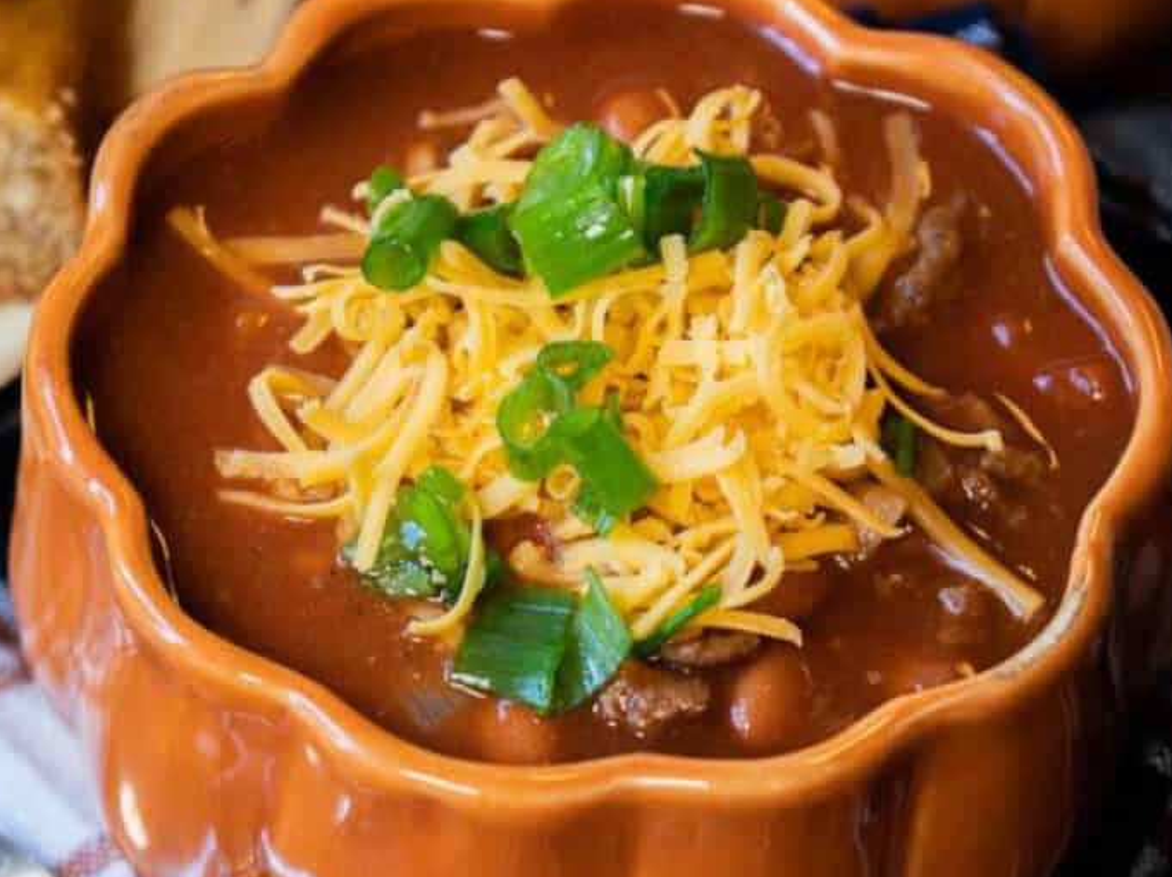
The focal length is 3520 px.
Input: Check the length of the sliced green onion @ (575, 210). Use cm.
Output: 1.6 centimeters
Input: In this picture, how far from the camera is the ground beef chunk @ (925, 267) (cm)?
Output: 36.5 centimeters
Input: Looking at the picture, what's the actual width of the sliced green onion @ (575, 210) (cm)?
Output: 1.1 centimeters
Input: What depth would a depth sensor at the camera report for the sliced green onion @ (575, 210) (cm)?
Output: 34.8 centimeters
